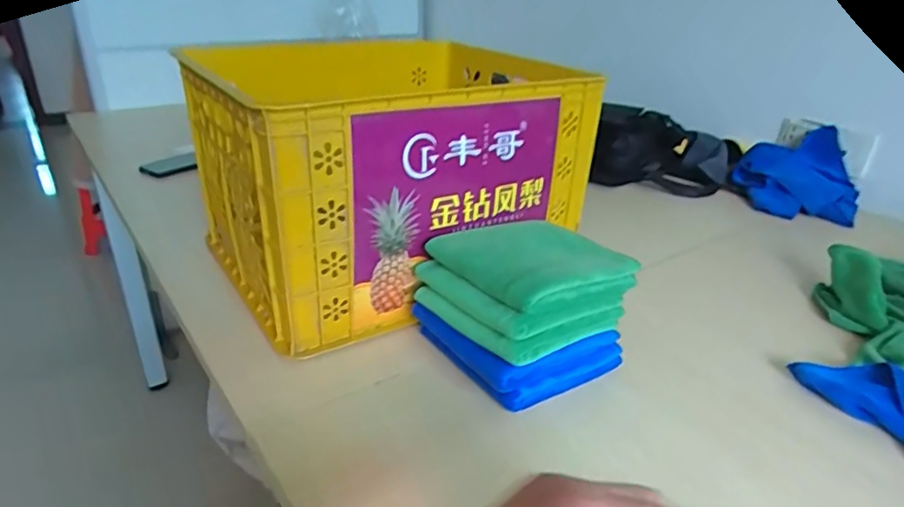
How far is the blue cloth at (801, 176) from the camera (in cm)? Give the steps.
Edge pixels: (729, 180), (851, 180)
Actual span ≈ 25.3 cm
Span in pixels = 851 − 729 = 122 px
Focal length ≈ 570 px
Depth = focal length × actual span / span in pixels = 570 × 25.3 / 122 = 118.2 cm
